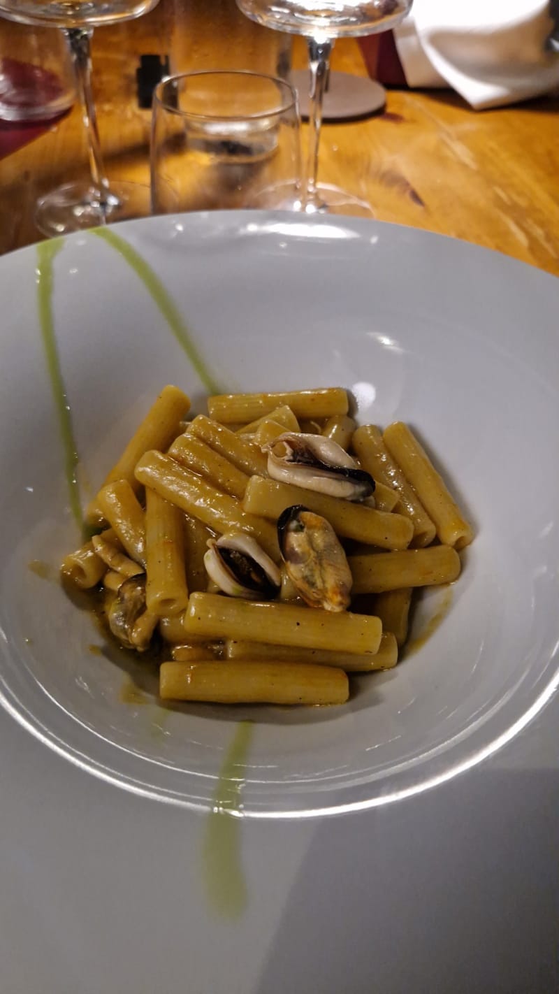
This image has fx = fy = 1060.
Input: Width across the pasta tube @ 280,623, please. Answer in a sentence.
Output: It's about 0.4in across.
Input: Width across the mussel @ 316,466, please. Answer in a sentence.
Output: It's about 0.6in across.
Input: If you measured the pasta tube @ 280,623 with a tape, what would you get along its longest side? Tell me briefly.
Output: around 2.2in
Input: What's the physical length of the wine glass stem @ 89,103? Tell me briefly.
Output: Roughly 2.9in.
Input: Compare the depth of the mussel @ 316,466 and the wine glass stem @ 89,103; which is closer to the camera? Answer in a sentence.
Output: The nearer one is the mussel.
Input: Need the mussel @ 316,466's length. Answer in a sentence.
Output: I make the mussel @ 316,466 about 1.3in.
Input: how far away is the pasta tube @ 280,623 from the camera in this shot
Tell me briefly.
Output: Estimated at 11.7in.
